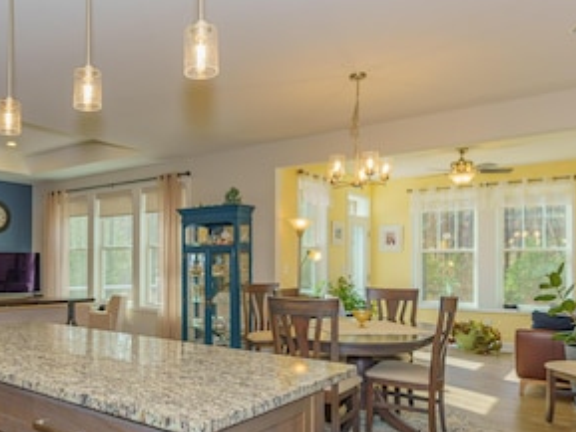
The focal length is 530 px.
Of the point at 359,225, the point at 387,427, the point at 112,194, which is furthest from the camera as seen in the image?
the point at 359,225

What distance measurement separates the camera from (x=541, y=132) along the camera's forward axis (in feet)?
17.3

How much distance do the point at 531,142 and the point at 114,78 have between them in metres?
4.93

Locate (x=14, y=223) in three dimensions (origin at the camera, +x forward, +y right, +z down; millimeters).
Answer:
(8156, -4544, 108)

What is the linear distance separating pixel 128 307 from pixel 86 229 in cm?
156

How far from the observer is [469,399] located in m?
5.27

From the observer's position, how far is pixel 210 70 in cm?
185

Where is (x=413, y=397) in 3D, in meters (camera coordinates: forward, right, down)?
(4.61, 0.95, 1.48)

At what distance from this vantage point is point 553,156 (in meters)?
7.96

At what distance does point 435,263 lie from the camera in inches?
355

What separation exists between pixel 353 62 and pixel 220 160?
9.92 feet

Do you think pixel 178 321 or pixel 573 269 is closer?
pixel 178 321

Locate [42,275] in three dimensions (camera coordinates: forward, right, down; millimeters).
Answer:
(8080, -4018, 971)

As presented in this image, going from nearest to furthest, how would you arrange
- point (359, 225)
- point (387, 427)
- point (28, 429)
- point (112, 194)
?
1. point (28, 429)
2. point (387, 427)
3. point (112, 194)
4. point (359, 225)

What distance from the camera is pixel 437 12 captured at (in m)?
3.47

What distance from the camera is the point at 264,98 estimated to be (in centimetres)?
474

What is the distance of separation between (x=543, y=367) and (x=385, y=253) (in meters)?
3.76

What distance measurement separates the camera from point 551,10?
361 cm

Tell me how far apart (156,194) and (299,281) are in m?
2.32

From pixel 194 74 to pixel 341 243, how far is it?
22.1 ft

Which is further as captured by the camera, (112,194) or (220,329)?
(112,194)

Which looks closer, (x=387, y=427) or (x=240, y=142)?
(x=387, y=427)

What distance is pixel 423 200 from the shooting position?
9083 mm
